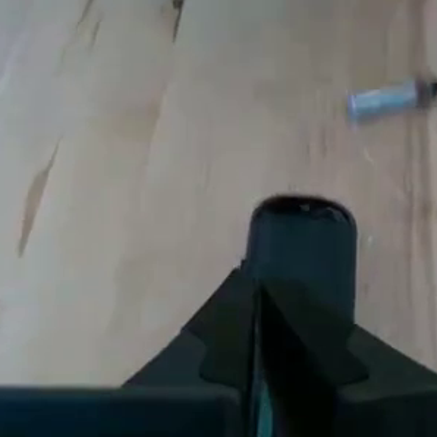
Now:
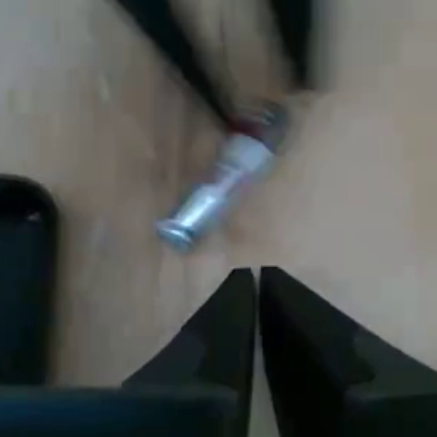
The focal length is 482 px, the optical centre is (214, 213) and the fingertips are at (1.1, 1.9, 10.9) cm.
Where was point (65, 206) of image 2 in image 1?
[357, 221]
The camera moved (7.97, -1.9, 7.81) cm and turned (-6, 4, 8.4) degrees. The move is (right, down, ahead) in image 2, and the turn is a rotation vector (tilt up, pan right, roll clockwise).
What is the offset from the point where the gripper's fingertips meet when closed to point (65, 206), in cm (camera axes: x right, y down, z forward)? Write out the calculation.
Match in image 1: (357, 221)
Lens distortion: small
Corrected for the turn = (357, 221) rotated by (6, -4, -8.4) degrees = (318, 153)
Parallax in x = 318 - 65 = 253 px
Pixels from centre = 318 - 214 = 104 px
Depth = (focal length * move right - pixels from centre * move ahead) / parallax = (482 * 7.97 - 104 * 7.81) / 253 = (3841.54 - 812.24) / 253 = 3029.3 / 253 = 12.0 cm
Right of the camera = (x - centre x) * depth / focal length = (65 - 214) * 12.0 / 482 = -3.7 cm
Down from the camera = (y - centre y) * depth / focal length = (206 - 213) * 12.0 / 482 = -0.2 cm
From the fingertips = (right, down, depth) - fingertips = (-3.7, -0.2, 12.0) - (1.1, 1.9, 10.9) = (-4.8, -2.1, 1.1) cm
Between the fingers? no
